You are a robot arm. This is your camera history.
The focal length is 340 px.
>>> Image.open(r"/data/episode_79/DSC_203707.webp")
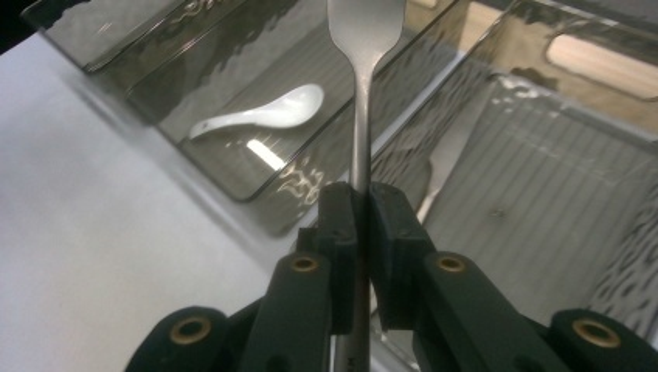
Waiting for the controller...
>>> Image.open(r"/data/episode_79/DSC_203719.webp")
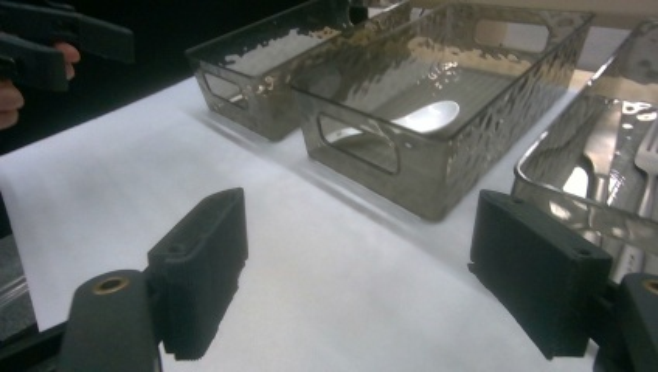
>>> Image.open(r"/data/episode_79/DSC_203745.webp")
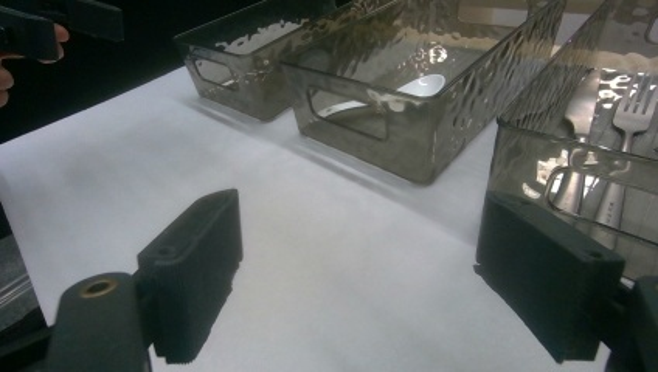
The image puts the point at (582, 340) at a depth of 2.6 in.
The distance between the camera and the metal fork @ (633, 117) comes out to 11.1 in.
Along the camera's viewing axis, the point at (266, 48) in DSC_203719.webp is 18.9 in out.
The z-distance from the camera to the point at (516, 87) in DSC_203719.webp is 9.6 in.
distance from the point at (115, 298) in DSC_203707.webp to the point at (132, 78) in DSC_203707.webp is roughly 7.5 in
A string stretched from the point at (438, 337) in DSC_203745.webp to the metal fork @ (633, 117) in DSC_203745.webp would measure 10.4 in.
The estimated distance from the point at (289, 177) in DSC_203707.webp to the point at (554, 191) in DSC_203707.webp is 8.0 in.
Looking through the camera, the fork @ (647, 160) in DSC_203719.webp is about 10.5 in away.
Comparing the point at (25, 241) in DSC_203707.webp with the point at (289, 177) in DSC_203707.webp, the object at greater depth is the point at (25, 241) in DSC_203707.webp.
